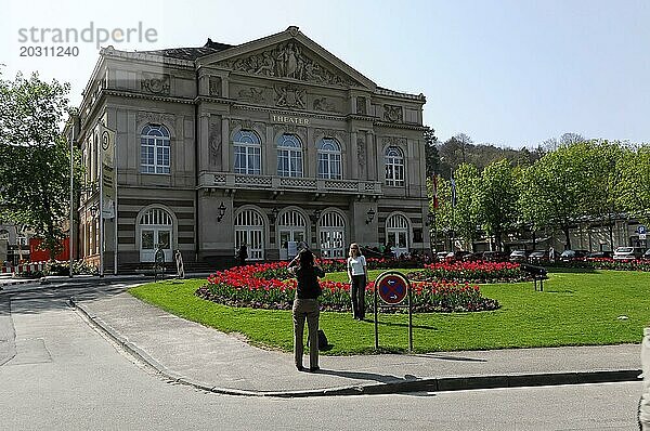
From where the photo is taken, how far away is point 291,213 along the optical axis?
167 feet

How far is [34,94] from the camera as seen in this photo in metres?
48.6

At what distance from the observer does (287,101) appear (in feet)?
168

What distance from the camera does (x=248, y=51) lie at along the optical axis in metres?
49.3

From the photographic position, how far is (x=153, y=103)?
153ft

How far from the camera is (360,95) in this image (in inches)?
2149

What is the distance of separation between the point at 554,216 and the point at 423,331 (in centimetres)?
5737

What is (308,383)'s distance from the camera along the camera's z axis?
32.4ft

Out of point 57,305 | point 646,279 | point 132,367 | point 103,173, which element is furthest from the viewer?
point 103,173

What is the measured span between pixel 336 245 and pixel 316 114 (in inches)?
431

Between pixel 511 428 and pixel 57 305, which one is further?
pixel 57 305

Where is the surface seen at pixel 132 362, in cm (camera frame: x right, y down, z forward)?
(-381, 291, 1257)

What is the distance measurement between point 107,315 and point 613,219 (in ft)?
210

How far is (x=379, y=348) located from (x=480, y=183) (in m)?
65.8

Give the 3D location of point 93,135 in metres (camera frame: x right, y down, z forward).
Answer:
(-18.85, -6.49, 51.75)

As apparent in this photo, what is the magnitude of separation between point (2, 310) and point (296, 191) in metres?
28.4

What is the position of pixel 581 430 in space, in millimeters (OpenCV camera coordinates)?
(2875, 2413, 7125)

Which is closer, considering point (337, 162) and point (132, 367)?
point (132, 367)

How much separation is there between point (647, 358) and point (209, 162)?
44.8 metres

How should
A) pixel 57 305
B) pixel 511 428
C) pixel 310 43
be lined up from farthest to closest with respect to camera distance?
pixel 310 43
pixel 57 305
pixel 511 428

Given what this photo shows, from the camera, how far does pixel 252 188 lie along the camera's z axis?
47.5 metres

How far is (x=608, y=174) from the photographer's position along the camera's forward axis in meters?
68.8
